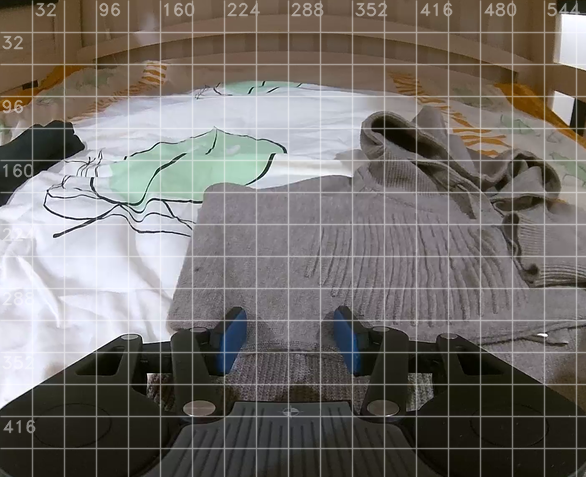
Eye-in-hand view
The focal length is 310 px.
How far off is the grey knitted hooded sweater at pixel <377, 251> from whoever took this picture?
7.1 in.
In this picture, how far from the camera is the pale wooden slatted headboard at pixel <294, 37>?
37.0 in.
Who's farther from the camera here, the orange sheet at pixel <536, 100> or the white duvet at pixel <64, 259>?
The orange sheet.
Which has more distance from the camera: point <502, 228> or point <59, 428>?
Point <502, 228>.
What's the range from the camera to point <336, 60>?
37.0 in.
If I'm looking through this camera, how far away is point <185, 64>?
37.5 in.
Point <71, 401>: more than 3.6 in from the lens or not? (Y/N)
N.
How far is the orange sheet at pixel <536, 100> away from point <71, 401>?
47.5 in.
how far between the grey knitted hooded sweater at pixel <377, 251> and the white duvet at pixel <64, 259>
8.8 in.
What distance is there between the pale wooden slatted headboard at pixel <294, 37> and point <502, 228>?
40.8 in.
